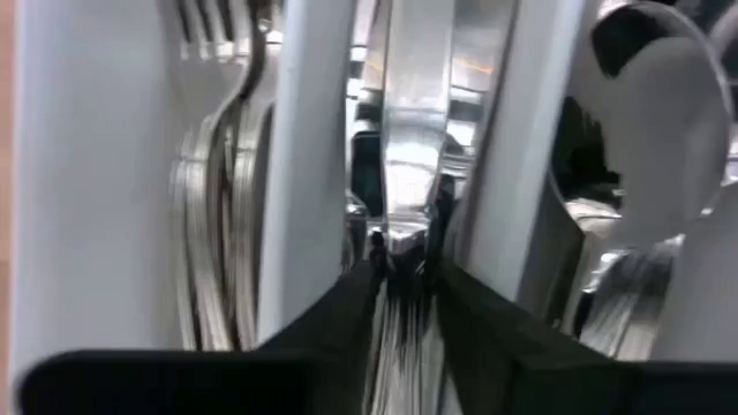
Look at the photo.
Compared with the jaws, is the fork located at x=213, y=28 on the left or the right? Left.
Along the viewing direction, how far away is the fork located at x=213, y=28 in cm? 10.8cm.
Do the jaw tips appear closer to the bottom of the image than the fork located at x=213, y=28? Yes.
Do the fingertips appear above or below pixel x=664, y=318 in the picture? Above.
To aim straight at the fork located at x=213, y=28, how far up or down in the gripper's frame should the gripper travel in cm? 6.7cm up.
